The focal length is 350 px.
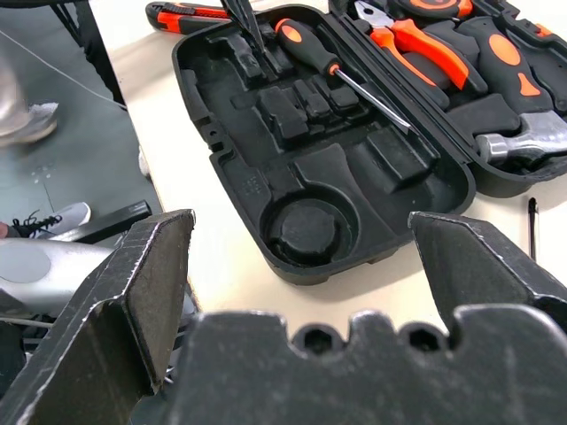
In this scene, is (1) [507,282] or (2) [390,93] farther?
(2) [390,93]

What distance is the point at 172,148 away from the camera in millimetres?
270

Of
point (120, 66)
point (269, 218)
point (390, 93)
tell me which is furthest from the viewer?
point (120, 66)

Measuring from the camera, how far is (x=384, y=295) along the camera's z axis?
0.20 metres

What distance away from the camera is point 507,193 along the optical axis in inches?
8.86

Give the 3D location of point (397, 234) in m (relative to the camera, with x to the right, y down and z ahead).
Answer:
(0.070, 0.015, 0.211)

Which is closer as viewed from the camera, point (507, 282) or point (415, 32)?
point (507, 282)

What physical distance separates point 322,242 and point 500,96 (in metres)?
0.17

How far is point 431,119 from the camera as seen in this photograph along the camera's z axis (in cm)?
23.9

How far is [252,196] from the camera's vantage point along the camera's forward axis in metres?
0.22

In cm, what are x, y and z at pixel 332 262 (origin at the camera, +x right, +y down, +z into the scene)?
(3.0, 3.1, 20.0)

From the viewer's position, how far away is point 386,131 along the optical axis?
0.819 ft

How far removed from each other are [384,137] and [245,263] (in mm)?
129

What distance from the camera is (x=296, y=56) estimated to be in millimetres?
296

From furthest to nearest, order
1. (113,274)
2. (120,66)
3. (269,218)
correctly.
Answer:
(120,66), (269,218), (113,274)

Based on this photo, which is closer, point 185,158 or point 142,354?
point 142,354

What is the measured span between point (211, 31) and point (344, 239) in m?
0.22

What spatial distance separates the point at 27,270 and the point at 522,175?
447 millimetres

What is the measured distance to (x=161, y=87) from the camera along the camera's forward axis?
0.31 meters

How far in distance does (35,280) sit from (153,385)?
370 millimetres

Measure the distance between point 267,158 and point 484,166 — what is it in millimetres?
141

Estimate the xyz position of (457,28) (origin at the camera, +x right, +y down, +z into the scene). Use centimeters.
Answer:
(15.0, -15.2, 29.8)

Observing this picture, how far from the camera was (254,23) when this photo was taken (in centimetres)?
26.4
